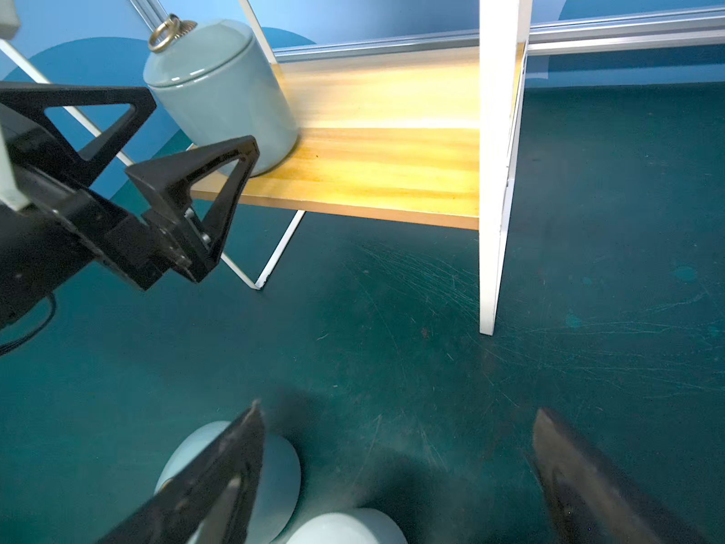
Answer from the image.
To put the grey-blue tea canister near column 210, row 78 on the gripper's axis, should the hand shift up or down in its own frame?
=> In the end effector's frame, the vertical direction toward the grey-blue tea canister near column 210, row 78 is up.
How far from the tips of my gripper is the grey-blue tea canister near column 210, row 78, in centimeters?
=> The fingertips are 21.9 cm from the grey-blue tea canister near column 210, row 78.
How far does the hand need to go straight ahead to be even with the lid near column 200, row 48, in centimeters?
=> Around 16.6 cm to go.
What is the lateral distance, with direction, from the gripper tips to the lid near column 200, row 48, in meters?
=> Roughly 0.124 m left.
